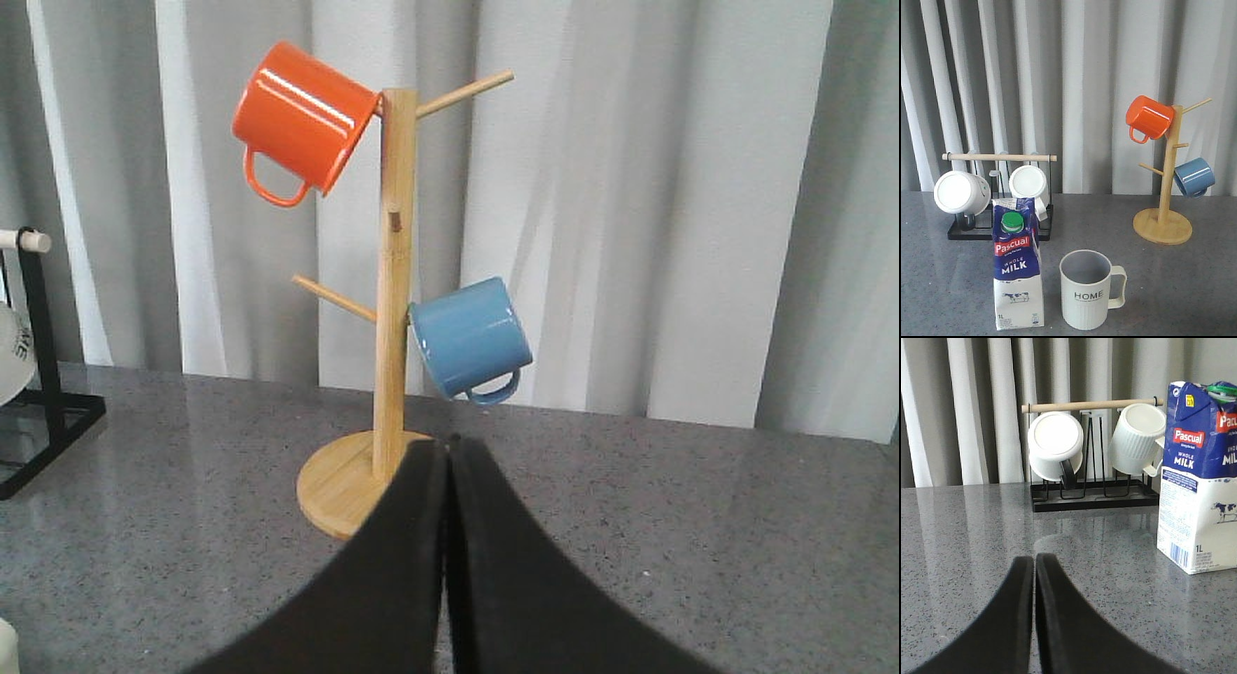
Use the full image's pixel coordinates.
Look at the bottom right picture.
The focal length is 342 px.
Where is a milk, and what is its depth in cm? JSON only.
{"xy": [1209, 477], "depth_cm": 34.0}
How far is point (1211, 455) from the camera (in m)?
0.334
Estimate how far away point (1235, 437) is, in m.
0.331
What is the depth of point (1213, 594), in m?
0.337
